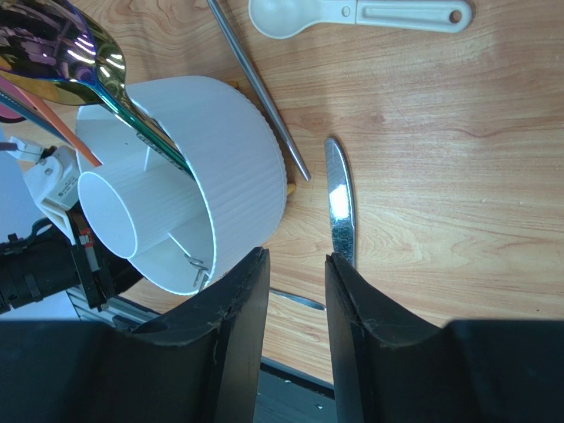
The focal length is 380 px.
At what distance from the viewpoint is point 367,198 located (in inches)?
10.36

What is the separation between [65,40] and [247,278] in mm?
131

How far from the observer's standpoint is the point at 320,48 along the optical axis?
0.238 metres

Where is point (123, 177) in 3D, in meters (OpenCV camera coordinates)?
(-0.099, -0.021, 0.240)

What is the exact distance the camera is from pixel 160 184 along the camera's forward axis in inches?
9.67

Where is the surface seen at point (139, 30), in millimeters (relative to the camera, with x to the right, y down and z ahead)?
(-126, -161, 338)

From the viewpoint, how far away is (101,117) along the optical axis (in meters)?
0.272

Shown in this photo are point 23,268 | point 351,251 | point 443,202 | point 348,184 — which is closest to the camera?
point 443,202

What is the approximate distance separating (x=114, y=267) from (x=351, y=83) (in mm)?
294

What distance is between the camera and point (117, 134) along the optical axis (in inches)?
11.19

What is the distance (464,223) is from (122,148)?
245 millimetres

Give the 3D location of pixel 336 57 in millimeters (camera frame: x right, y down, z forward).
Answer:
(34, -96, 234)

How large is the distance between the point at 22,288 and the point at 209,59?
0.830 ft

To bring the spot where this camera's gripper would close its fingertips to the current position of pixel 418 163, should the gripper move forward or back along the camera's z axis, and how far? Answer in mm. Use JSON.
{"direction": "forward", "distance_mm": 80}

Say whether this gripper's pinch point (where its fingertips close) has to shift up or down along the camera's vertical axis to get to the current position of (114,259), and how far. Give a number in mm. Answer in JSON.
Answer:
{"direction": "down", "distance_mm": 31}

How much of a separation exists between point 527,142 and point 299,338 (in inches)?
10.82

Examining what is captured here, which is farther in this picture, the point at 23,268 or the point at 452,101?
the point at 23,268

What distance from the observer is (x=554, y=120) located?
0.177 m

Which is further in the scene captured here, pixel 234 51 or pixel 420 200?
pixel 234 51

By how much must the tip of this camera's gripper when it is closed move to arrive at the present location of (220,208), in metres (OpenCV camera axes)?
(-0.041, -0.018, 0.072)

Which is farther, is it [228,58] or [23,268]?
[23,268]

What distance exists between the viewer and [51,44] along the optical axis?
0.513 feet

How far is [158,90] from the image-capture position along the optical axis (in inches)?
9.16

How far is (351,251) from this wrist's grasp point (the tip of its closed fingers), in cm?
14.7

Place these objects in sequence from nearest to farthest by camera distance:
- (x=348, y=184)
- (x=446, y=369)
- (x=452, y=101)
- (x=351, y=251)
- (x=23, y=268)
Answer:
(x=446, y=369) < (x=452, y=101) < (x=348, y=184) < (x=351, y=251) < (x=23, y=268)

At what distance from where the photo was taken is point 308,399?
16.24 inches

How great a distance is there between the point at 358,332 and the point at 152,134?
181mm
